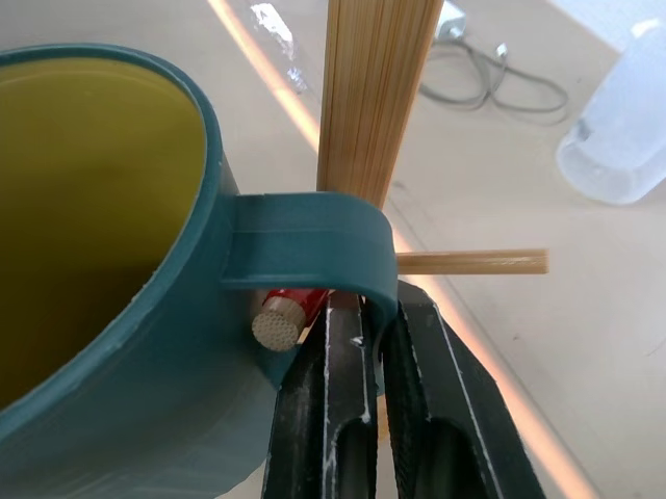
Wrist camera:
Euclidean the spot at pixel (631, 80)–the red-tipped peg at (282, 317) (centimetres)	34.2
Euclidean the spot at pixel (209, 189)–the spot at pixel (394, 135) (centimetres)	5.4
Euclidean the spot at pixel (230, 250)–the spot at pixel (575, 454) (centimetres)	24.5
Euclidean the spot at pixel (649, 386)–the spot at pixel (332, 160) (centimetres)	26.2
